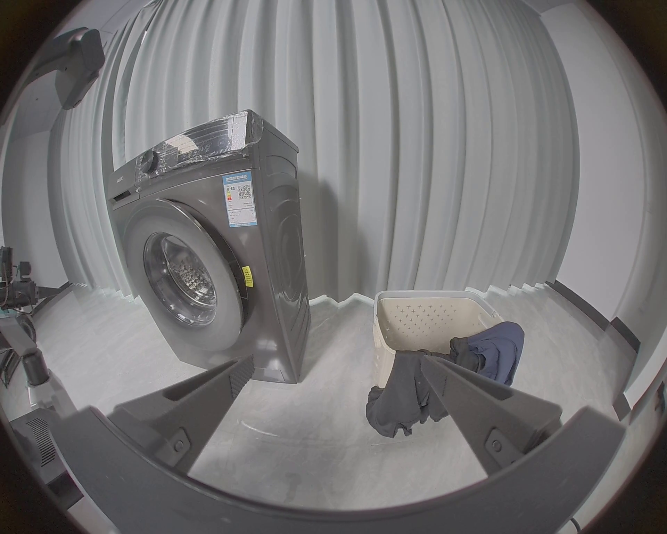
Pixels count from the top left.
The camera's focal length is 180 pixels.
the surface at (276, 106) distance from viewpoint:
0.68 m
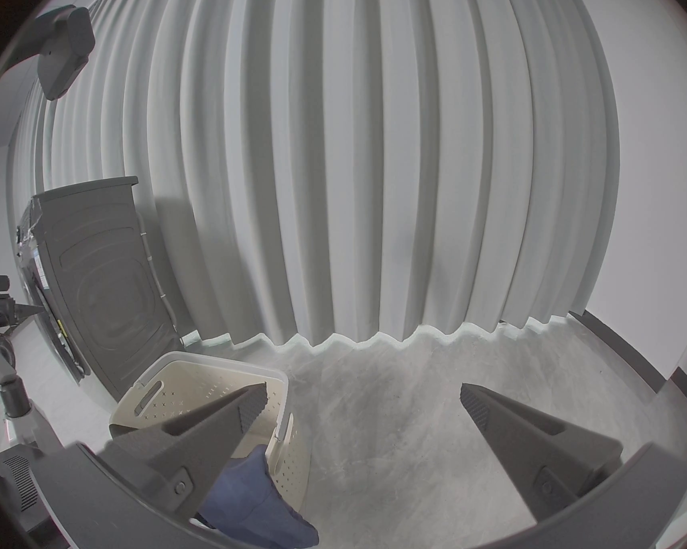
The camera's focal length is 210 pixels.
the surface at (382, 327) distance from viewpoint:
0.94 m
